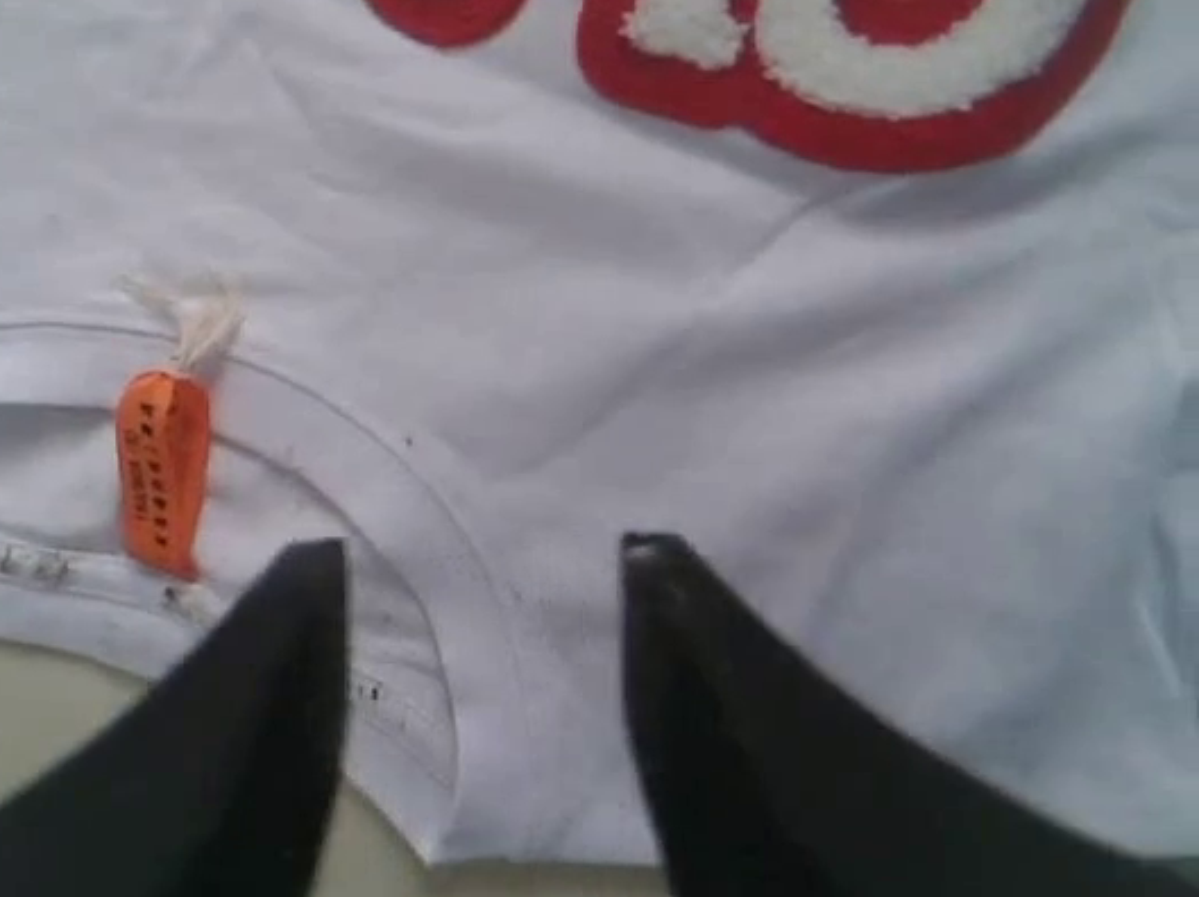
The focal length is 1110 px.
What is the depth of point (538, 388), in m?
0.242
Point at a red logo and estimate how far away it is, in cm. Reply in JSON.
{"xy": [749, 1], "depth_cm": 22.5}
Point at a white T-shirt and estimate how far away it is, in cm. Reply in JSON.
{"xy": [844, 318], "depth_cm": 23.2}
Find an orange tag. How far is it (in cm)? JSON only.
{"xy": [164, 413], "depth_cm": 23.5}
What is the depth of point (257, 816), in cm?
8.2
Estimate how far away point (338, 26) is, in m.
0.235
